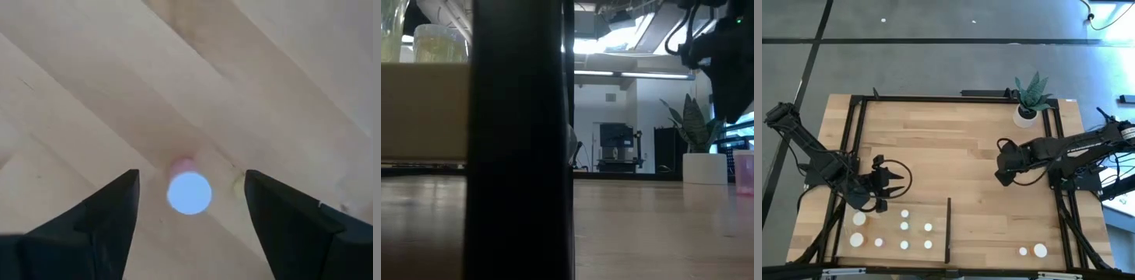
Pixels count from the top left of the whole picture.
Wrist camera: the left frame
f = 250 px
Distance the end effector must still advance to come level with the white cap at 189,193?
1.5 inches

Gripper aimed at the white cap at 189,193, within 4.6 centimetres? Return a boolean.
True

